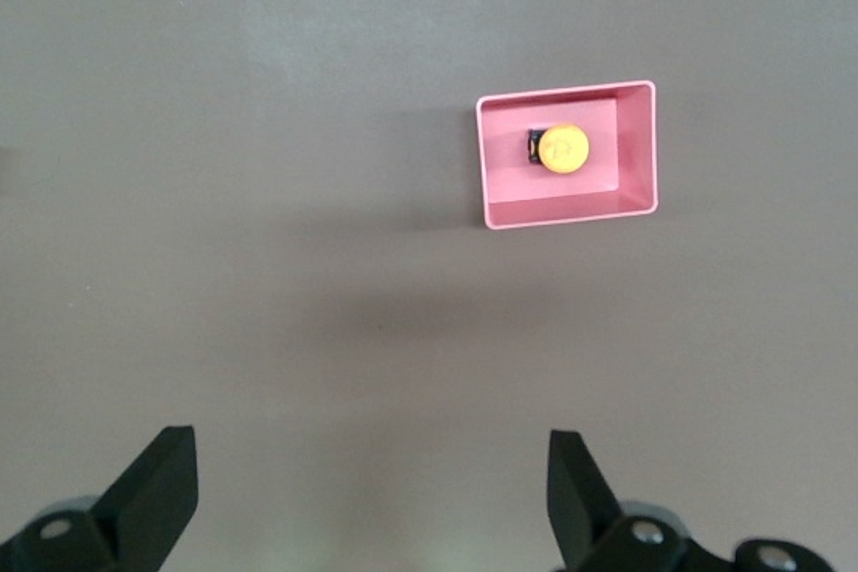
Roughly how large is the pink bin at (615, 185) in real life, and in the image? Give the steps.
Real size ≈ 15.0 cm
Edges: (481, 163), (655, 147)
Size in pixels = sqrt((655 - 481)^2 + (163 - 147)^2) = 175 px
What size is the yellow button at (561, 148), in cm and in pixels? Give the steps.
Real size ≈ 3.9 cm
Edges: (539, 148), (589, 148)
Size in pixels = 589 - 539 = 50 px
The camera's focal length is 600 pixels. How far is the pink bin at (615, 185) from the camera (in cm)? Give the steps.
Distance = focal length * real size / size in pixels = 600 * 15.0 / 175 = 51.4 cm
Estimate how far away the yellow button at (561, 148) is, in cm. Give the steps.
Distance = focal length * real size / size in pixels = 600 * 3.9 / 50 = 46.8 cm
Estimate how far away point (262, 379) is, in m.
0.596
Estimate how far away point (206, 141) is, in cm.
54.6
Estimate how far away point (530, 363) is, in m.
0.597
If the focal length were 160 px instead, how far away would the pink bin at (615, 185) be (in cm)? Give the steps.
Distance = focal length * real size / size in pixels = 160 * 15.0 / 175 = 13.7 cm
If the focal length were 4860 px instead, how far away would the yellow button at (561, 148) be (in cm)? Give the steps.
Distance = focal length * real size / size in pixels = 4860 * 3.9 / 50 = 379.1 cm
